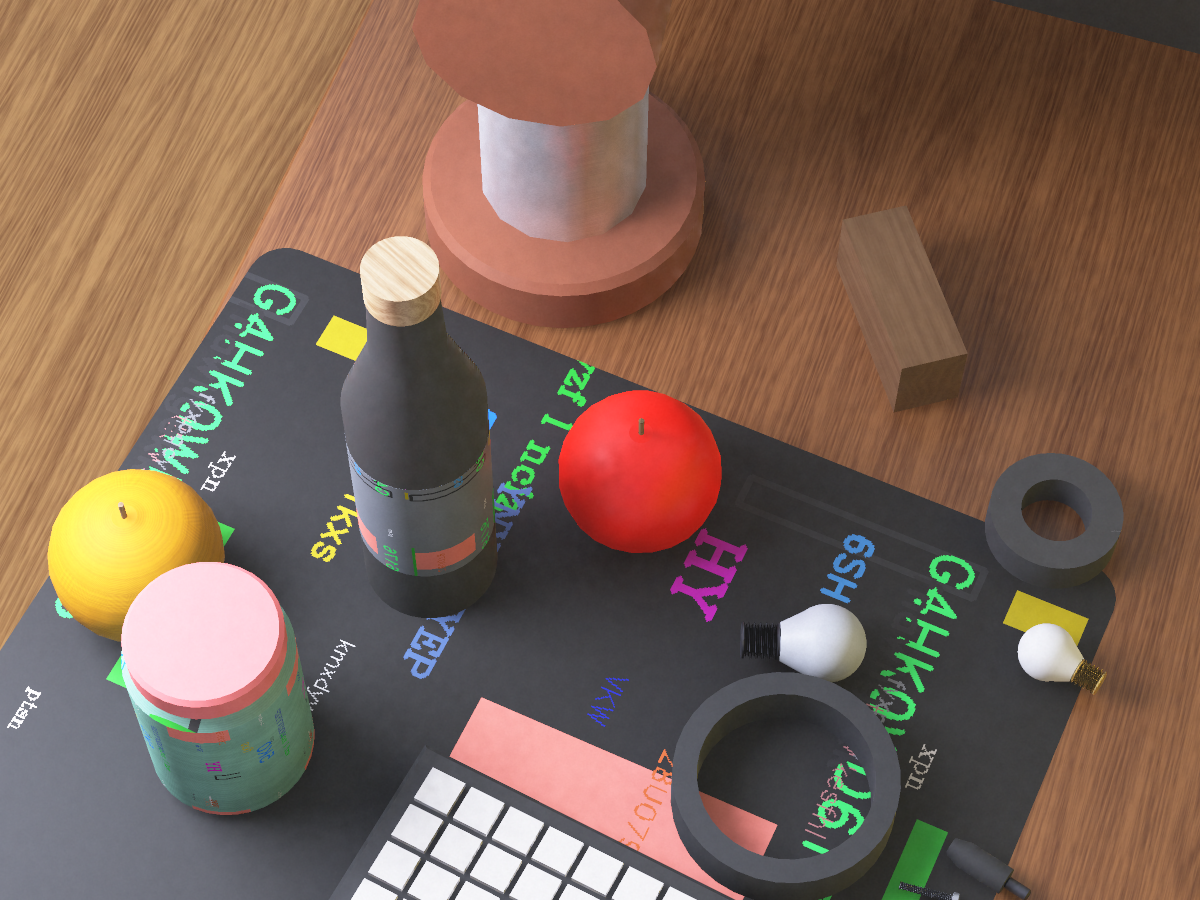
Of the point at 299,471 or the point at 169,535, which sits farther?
the point at 299,471

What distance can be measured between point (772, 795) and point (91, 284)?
1241 millimetres

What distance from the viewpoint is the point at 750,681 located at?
1.139 m

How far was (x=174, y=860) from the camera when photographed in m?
1.121

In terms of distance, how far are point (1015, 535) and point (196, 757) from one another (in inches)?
14.83

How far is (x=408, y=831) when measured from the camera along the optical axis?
111.0 centimetres

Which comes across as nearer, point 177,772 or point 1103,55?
point 177,772

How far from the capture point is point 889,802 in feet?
3.642

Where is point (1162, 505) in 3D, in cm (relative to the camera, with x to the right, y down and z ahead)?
(25.9, 2.6, 121.2)

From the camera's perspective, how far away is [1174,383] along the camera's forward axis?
1.246 metres

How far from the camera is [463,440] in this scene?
1.066 m

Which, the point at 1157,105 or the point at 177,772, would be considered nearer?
the point at 177,772

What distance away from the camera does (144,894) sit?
3.653 ft

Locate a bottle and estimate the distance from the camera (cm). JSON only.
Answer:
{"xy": [418, 442], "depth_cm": 105.6}

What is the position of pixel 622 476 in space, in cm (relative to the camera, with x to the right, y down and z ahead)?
(1.0, 1.2, 114.6)

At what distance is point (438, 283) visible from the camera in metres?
1.000

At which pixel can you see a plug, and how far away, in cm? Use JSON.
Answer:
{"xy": [985, 868], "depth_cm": 110.8}

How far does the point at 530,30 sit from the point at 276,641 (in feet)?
0.891

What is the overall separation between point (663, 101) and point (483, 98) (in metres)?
0.179
